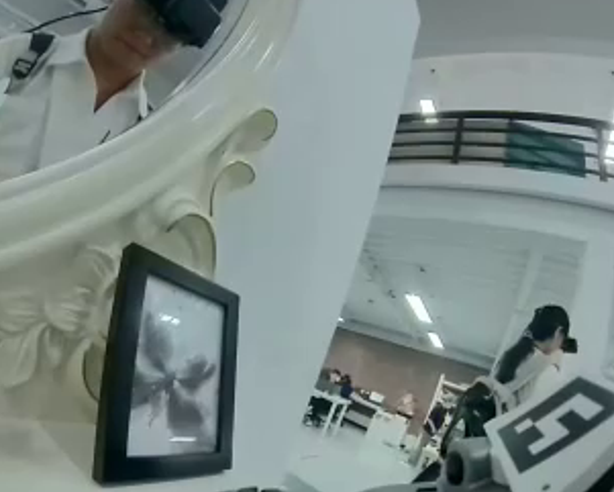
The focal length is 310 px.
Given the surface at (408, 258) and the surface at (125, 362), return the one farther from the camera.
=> The surface at (408, 258)
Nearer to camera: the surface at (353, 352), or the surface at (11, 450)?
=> The surface at (11, 450)
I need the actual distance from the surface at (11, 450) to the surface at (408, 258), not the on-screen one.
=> Approximately 393.9 centimetres
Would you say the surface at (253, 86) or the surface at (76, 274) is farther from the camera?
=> The surface at (253, 86)
